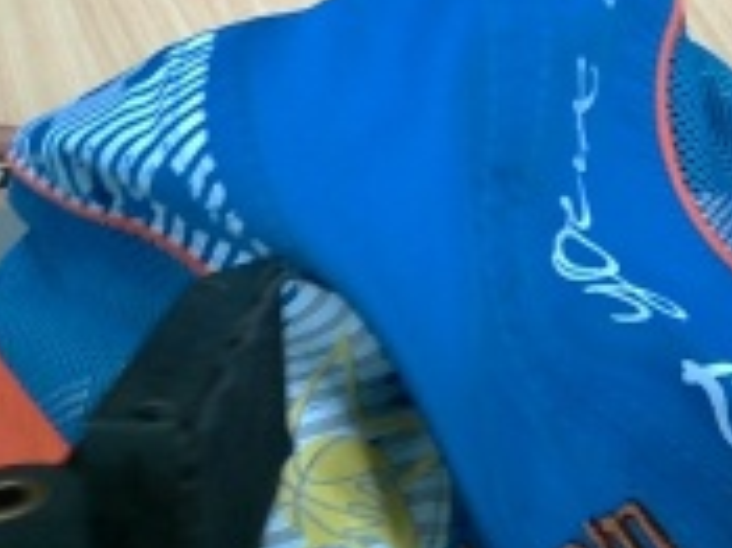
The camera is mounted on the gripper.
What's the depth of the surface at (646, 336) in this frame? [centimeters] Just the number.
12.4
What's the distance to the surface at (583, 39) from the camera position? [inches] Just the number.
5.8
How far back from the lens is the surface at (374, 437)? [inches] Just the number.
4.7
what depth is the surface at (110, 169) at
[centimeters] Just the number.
14.7
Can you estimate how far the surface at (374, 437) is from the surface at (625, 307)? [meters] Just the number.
0.040
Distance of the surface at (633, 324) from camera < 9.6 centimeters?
no
